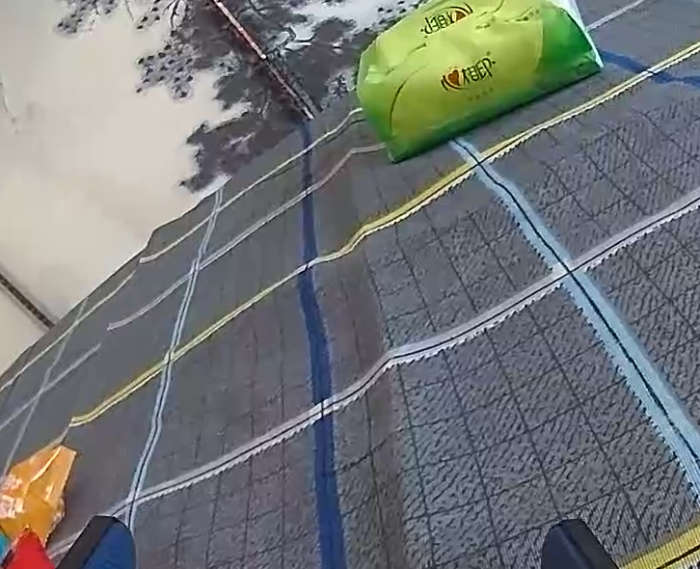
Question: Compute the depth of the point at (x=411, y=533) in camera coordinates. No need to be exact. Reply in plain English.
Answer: Roughly 15 centimeters from the viewpoint.

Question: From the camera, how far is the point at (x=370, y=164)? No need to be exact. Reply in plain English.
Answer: It's roughly 37 centimeters from the lens.

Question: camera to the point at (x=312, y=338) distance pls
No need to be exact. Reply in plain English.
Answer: Depth: 26 centimeters.

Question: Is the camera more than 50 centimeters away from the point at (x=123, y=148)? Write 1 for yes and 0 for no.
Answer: 1

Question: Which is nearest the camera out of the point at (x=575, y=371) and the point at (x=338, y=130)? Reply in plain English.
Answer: The point at (x=575, y=371) is closer to the camera.

